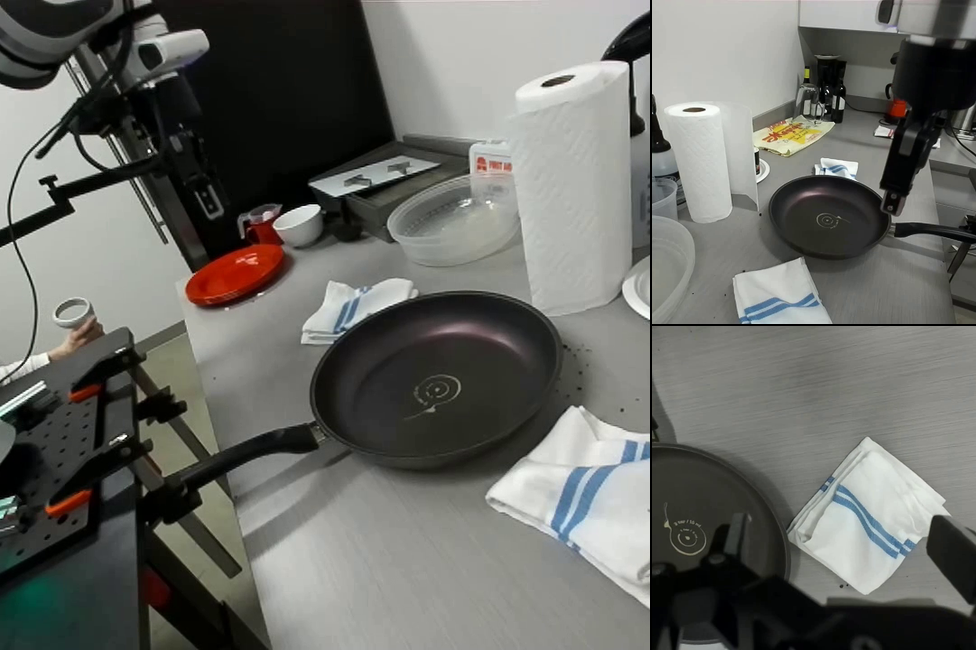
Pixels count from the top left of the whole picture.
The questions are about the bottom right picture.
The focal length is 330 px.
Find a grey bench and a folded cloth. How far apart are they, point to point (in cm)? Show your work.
Grey bench: pixel (937, 393), depth ≈ 39.0 cm
Folded cloth: pixel (868, 514), depth ≈ 43.4 cm
Offset in the image plane ≈ 16.1 cm
Depth offset = 43.4 − 39.0 = 4.4 cm
Distance = √(offset in the image plane² + depth offset²) = √(16.1² + 4.4²) = 16.7 cm
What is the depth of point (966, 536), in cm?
13.4
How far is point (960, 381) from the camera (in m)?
0.382
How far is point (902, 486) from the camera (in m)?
0.414
